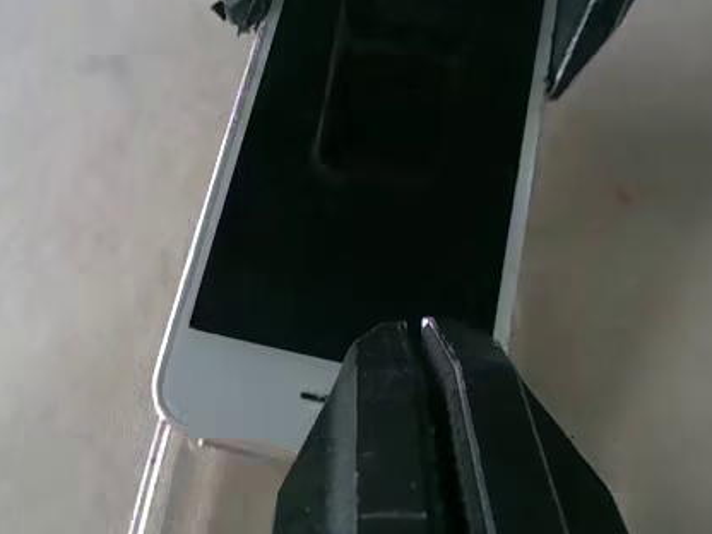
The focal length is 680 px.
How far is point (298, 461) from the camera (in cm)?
7.0
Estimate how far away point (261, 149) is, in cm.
12.2
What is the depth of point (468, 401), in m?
0.068
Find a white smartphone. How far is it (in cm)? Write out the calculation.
Position in the image: (370, 190)
Edge pixels: (224, 139), (527, 215)
Apparent size = √((527 - 224)² + (215 - 139)²) = 312 px
Real size ≈ 5.6 cm
Depth = focal length × real size / apparent size = 680 × 5.6 / 312 = 12.2 cm
